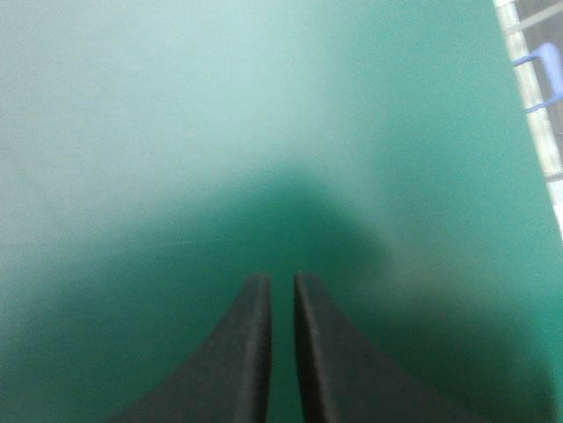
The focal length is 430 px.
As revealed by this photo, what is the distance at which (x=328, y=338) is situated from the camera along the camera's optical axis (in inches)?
3.25

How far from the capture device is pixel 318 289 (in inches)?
4.09

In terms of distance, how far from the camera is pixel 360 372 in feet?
0.233

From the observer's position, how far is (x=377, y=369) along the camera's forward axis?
72mm

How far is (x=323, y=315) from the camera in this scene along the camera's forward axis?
91 millimetres

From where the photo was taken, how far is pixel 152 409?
0.062m

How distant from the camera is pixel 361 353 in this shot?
0.077 meters

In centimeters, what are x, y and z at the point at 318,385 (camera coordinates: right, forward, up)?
(0.6, 6.9, -3.1)

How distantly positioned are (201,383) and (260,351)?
0.020 m

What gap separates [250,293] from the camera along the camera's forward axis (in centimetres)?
10.3

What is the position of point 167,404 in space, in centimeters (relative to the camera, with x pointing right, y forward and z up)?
(-1.6, 6.3, -3.1)

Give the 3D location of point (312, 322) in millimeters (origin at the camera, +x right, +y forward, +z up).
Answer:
(7, 89, -27)

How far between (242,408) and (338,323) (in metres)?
0.031

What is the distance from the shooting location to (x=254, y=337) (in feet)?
0.278

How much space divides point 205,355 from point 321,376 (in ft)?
0.070
